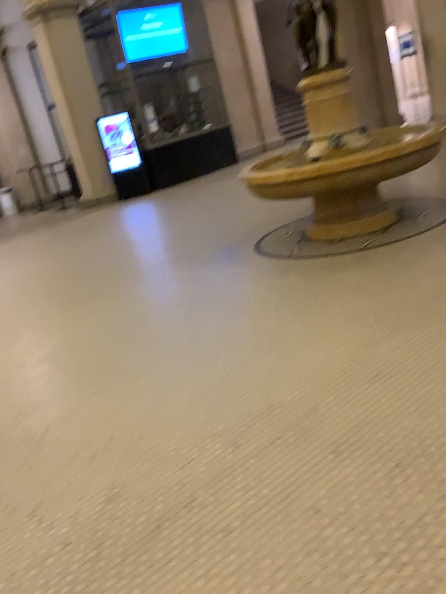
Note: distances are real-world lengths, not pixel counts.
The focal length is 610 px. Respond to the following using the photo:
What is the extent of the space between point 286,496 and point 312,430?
480 millimetres

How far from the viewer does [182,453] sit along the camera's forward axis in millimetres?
2869

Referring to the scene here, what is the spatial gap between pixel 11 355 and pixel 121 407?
177cm

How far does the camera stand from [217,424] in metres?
3.06

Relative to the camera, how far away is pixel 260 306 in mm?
4605

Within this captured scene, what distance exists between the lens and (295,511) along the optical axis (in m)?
2.29

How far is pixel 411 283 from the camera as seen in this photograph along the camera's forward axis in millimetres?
4351

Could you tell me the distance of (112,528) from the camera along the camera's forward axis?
96.3 inches

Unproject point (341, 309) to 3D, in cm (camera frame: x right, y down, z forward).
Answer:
(80, 8, 417)

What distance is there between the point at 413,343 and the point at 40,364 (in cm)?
266

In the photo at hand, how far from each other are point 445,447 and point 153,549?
1.19 m

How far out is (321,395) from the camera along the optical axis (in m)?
3.10

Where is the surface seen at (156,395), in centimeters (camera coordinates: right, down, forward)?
(-38, 57, 354)

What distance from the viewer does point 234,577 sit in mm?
2043

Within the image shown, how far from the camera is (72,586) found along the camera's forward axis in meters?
2.19

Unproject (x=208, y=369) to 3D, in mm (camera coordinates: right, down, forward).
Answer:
(-88, 442, 3720)
